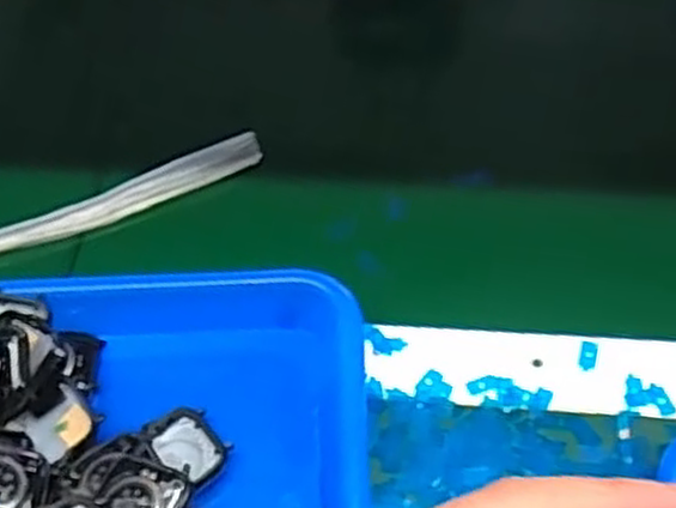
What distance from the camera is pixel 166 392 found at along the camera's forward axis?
421 mm

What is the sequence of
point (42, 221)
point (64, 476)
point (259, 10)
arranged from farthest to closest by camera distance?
1. point (259, 10)
2. point (42, 221)
3. point (64, 476)

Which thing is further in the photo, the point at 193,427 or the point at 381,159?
the point at 381,159

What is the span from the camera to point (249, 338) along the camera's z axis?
1.412 feet

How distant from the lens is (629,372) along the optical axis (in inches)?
16.33

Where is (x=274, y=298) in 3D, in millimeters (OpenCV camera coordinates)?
(-31, 22, 429)

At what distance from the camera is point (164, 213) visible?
491mm

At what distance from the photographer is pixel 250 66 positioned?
200.5cm

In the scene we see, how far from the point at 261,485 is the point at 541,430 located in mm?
129

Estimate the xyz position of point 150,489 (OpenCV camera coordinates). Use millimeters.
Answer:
(-75, 94, 352)

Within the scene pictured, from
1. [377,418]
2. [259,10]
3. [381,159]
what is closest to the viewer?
[377,418]

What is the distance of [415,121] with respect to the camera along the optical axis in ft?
3.98

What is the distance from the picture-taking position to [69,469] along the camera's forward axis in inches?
14.55

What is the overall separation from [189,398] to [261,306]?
0.184ft

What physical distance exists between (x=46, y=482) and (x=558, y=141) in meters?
0.91

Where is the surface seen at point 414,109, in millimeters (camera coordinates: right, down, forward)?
(105, -197, 1216)

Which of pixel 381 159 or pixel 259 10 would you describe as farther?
pixel 259 10

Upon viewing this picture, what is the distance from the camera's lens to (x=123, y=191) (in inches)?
19.52

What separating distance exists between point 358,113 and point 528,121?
0.25 meters

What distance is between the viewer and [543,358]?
42.1 cm

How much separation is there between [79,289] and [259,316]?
0.283 feet

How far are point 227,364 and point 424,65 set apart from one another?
32.10 inches

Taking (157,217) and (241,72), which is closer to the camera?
(157,217)
